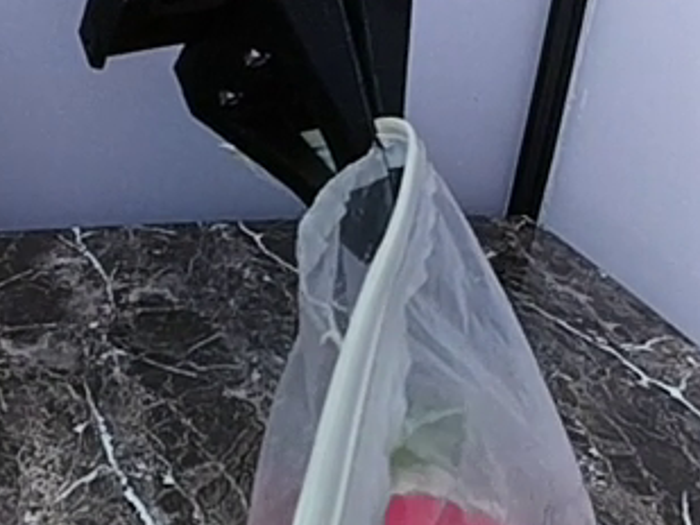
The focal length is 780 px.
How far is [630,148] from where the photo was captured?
789mm

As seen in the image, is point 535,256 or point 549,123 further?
point 549,123

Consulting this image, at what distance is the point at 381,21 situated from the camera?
0.199 metres

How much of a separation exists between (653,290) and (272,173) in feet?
2.076

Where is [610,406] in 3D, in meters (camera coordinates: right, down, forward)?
(0.195, 0.105, 0.551)

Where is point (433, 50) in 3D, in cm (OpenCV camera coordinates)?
(9.2, -23.5, 83.8)

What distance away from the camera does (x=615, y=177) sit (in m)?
0.814

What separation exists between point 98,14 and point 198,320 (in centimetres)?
40.2

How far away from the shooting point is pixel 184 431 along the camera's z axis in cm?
45.8

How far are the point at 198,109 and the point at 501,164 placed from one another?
0.748 metres

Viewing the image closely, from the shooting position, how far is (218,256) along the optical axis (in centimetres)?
68.8

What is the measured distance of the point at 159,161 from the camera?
767 mm

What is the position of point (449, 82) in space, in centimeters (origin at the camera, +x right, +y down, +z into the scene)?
(11.2, -20.5, 86.2)

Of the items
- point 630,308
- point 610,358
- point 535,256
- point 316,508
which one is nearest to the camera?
point 316,508

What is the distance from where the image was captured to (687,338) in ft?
2.334

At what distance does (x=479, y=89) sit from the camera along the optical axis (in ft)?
2.889

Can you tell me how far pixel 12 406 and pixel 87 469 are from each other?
0.264 ft

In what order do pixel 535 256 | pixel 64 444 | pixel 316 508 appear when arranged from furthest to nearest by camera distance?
pixel 535 256 > pixel 64 444 > pixel 316 508

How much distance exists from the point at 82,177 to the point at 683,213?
0.594 metres

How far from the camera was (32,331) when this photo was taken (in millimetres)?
534

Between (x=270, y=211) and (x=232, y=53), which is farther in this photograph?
(x=270, y=211)

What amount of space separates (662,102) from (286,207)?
0.412 metres
